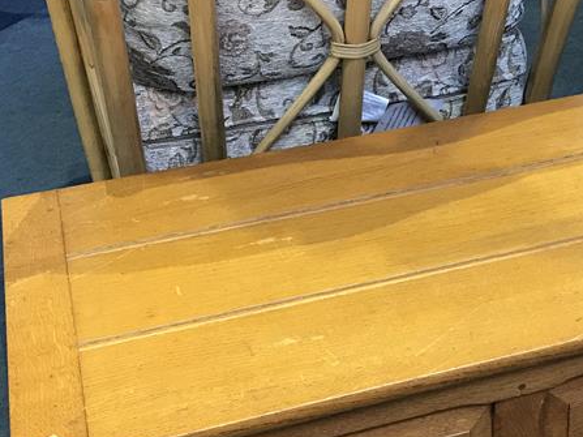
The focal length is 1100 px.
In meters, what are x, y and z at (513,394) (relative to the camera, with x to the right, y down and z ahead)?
(0.22, 0.18, 1.08)

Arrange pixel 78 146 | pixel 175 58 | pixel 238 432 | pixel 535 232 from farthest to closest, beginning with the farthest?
pixel 78 146 → pixel 175 58 → pixel 535 232 → pixel 238 432

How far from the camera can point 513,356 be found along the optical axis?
1019 mm

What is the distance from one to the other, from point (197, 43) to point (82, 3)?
242 mm

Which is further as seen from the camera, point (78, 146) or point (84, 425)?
point (78, 146)

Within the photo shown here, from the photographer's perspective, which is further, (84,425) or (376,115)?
(376,115)

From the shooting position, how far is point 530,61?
104 inches

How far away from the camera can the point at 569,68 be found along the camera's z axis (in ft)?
8.51

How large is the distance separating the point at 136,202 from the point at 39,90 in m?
1.50

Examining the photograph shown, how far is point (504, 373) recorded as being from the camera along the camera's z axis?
105cm

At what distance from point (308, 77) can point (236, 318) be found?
51 cm

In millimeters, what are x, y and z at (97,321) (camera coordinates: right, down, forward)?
(-193, 104, 1133)

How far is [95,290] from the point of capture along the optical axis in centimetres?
118

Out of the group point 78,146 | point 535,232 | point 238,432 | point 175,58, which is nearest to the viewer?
point 238,432

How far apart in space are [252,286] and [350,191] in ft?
0.70

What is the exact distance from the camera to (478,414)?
1090 millimetres

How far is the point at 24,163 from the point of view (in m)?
2.45

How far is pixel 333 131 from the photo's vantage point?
1.59m

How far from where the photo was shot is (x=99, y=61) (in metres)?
1.37

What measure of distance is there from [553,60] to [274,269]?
2.11 ft

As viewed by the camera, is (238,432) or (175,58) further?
(175,58)

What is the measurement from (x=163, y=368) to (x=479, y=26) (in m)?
0.75

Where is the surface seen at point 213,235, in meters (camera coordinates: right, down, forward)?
(-0.09, 0.02, 1.26)
